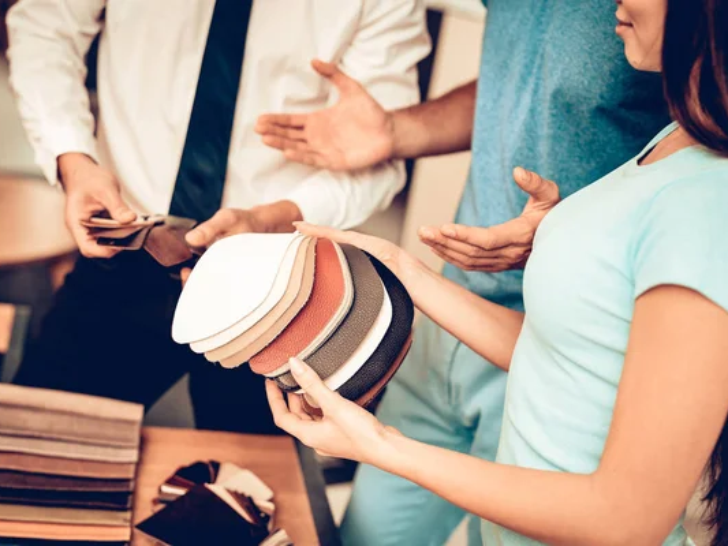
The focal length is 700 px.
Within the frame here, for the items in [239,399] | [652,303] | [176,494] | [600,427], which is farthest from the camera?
[239,399]

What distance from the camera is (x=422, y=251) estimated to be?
2.08 metres

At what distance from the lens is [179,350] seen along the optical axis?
134cm

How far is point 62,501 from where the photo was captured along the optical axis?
1.04m

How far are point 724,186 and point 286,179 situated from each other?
83cm

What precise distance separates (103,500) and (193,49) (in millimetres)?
763

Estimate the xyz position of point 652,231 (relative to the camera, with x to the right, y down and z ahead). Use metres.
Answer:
(0.28, -0.04, 0.68)

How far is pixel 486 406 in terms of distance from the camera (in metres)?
1.27

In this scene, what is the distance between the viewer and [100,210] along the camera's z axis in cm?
112

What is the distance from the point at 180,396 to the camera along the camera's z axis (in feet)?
4.54

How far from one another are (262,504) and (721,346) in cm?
74

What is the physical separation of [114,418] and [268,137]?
1.80 feet

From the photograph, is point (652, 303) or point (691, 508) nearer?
point (652, 303)

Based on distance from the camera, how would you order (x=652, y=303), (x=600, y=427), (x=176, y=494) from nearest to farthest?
1. (x=652, y=303)
2. (x=600, y=427)
3. (x=176, y=494)

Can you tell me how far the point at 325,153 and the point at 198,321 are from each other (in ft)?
1.66

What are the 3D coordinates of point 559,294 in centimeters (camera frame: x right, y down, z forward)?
(21, 2, 76)

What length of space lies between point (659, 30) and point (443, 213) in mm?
1315

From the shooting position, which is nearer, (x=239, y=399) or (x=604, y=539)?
(x=604, y=539)

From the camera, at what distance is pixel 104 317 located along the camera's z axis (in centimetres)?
131

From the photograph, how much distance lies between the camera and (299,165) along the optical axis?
1334 millimetres

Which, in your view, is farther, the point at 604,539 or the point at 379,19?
the point at 379,19

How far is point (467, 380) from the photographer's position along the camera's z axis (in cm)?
127

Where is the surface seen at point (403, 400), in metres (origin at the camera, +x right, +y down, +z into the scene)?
(0.08, 0.26, 1.40)
